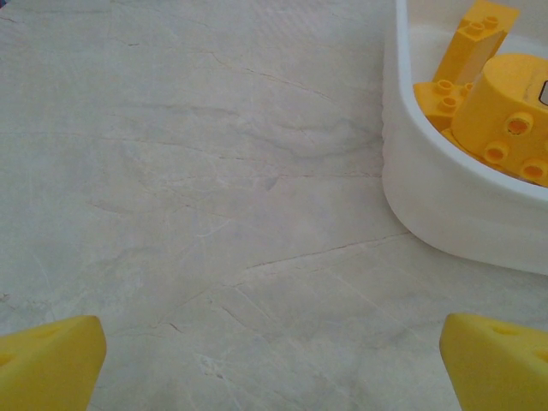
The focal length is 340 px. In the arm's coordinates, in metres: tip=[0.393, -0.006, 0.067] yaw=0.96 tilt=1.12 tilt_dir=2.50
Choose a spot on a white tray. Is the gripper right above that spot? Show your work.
White tray: pixel (445, 197)
Where the gripper would land: (265, 373)
Error right in the picture ≈ 0.068 m
Error up in the picture ≈ 0.051 m
Picture right, in the arm's axes = (cos(yaw), sin(yaw)) = (cos(0.96), sin(0.96)) = (0.574, 0.819)
Picture up, in the arm's axes = (-sin(yaw), cos(yaw)) = (-0.819, 0.574)
Move = error right × picture right + error up × picture up = 0.068 × (0.574, 0.819) + 0.051 × (-0.819, 0.574) = (-0.003, 0.085) m
Target = tip + move = (0.393, -0.006) + (-0.003, 0.085) = (0.390, 0.079) m
Length of the move = √((-0.003)² + 0.085²) = 0.085 m
Lined up (within 0.02 m)? 0.085 ≥ 0.02, so no
